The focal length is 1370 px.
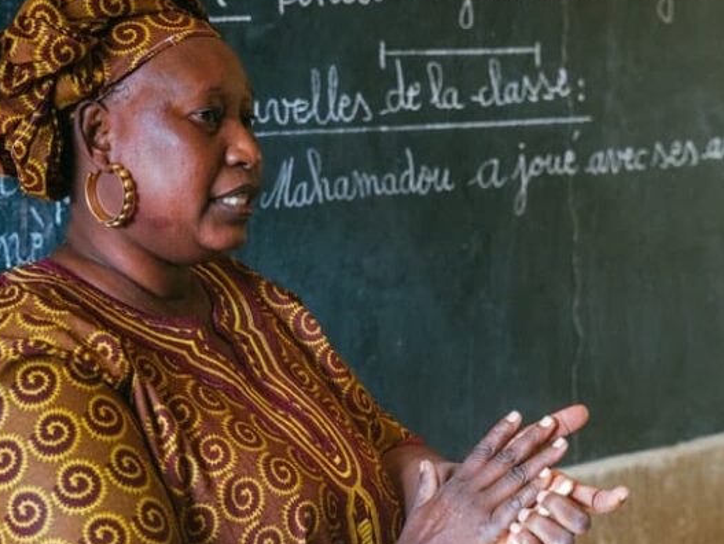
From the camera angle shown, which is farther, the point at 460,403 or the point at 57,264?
the point at 460,403

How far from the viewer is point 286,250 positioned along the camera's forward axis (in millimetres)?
3025

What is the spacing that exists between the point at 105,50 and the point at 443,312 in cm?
182

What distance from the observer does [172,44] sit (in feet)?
5.30

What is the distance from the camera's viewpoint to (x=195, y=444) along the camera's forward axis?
1541 millimetres

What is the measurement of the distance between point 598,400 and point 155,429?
231cm

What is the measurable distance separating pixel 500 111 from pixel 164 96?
187 cm

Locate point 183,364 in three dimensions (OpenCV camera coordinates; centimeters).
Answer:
(-21, 11, 164)

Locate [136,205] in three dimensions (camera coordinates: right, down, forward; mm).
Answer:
(-266, -79, 1624)

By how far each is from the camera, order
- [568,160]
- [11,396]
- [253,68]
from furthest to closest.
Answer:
[568,160] → [253,68] → [11,396]

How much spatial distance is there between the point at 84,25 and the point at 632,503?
8.50ft

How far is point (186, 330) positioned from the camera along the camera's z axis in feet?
5.55

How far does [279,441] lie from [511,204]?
1.88 metres

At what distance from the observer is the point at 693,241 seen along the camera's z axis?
3.81 m

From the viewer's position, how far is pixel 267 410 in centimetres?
169

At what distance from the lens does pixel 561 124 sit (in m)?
3.49

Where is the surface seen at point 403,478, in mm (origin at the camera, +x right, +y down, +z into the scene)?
(58, 289, 1912)

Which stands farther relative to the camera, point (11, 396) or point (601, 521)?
point (601, 521)

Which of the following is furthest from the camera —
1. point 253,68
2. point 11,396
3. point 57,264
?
point 253,68

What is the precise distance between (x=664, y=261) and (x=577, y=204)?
0.37 meters

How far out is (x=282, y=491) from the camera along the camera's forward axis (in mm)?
1567

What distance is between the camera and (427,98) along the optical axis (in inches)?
127
